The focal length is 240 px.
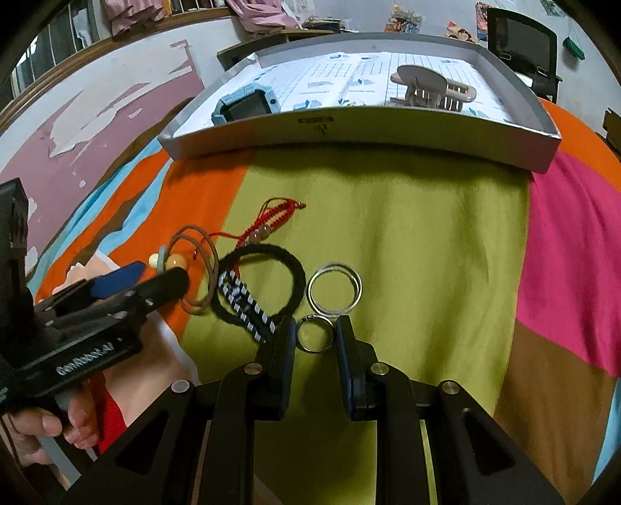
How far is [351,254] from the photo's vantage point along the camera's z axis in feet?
0.455

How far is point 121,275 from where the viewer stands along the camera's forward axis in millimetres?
149

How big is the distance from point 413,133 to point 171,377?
0.690 feet

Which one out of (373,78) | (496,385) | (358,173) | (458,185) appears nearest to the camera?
(496,385)

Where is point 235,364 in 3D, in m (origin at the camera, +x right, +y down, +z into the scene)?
(-0.044, 0.059, 0.123)

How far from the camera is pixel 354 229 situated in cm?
14.2

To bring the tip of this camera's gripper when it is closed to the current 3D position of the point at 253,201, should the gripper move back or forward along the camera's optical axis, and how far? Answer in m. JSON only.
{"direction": "forward", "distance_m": 0.035}

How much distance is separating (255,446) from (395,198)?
0.545ft

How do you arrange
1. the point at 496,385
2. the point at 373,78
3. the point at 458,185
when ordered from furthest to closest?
the point at 373,78, the point at 458,185, the point at 496,385

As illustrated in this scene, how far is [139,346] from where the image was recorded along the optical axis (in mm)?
80

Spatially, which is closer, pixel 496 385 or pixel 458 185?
pixel 496 385

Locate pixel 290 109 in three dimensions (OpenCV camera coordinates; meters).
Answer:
(-0.019, -0.135, 0.180)

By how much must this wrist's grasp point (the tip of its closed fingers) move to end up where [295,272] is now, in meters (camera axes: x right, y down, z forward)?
(-0.011, -0.031, 0.008)

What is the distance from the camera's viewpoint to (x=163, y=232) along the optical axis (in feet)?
0.624

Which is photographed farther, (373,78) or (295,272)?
(373,78)

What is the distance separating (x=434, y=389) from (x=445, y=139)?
0.425 feet

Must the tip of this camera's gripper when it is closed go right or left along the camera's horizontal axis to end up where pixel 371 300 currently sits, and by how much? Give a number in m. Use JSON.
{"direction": "right", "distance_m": 0.031}

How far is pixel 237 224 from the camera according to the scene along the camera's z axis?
6.29 inches

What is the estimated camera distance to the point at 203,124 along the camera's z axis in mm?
218

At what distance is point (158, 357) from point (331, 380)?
11.5 cm

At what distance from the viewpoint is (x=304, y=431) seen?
3.92 inches

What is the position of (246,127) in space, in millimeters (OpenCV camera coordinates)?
(-46, -94, 144)

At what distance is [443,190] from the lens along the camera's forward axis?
0.129 metres

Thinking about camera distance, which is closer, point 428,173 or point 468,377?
point 468,377

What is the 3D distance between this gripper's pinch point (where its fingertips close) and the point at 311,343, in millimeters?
10

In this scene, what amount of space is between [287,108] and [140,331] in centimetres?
22.1

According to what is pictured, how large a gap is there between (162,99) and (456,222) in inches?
43.56
